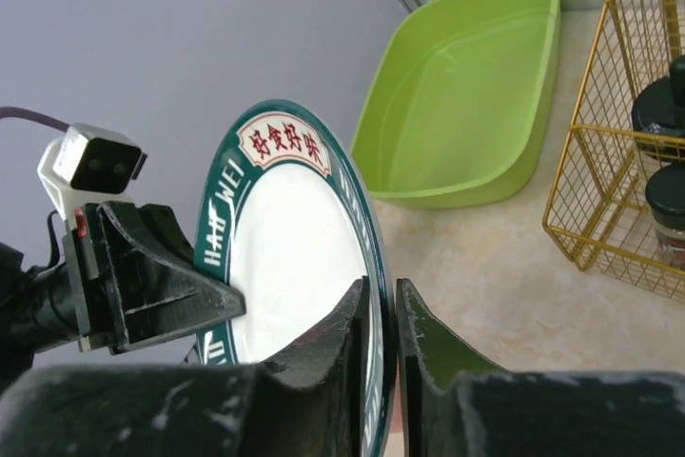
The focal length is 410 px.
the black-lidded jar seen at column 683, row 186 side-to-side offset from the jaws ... 19 cm to the right
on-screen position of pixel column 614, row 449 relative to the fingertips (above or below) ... below
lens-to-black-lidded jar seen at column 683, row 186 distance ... 26 cm
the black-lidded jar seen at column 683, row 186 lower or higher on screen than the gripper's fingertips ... higher
